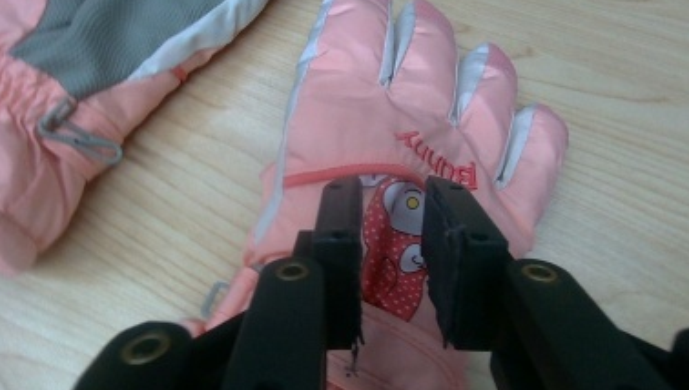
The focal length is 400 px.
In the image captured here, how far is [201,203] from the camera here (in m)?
0.169

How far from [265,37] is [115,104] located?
7.9 centimetres

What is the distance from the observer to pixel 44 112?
14.3cm

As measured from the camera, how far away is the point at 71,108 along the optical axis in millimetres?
148

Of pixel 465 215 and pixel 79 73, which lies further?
pixel 79 73

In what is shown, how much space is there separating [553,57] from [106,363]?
0.214 metres

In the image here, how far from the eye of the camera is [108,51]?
0.158 metres

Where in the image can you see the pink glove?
(405, 130)

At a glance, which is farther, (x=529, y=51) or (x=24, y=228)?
(x=529, y=51)

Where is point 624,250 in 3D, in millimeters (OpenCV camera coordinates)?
(113, 22, 156)

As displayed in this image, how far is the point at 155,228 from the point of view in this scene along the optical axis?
16.5 centimetres

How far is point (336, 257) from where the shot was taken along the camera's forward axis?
0.250ft

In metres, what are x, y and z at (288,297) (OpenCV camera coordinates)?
(-0.009, 0.017, 0.064)

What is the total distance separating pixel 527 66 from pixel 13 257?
22.6cm

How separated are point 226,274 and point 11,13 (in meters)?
0.132

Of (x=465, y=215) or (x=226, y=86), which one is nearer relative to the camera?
(x=465, y=215)

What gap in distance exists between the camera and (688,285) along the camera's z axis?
5.95 inches

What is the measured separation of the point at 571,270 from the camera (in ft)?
0.505
